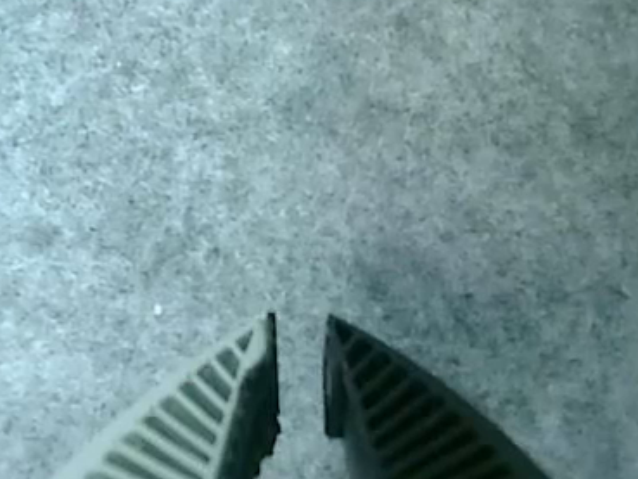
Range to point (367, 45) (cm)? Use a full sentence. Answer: The distance from the camera to point (367, 45) is 15.6 centimetres.
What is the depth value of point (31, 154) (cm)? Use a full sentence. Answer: The image puts point (31, 154) at a depth of 15.5 centimetres.
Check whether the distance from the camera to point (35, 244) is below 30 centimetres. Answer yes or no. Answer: Yes.
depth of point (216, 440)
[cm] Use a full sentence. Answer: The camera is separated from point (216, 440) by 10.1 centimetres.
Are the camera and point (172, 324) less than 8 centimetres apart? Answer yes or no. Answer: No.
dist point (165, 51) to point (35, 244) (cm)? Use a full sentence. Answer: Point (35, 244) lies at a distance from point (165, 51) of about 4.5 centimetres.
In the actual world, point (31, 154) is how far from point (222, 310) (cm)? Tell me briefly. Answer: Straight-line distance, point (31, 154) to point (222, 310): 4.8 centimetres.
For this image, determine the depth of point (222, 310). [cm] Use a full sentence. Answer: The camera sees point (222, 310) at a depth of 15.6 centimetres.
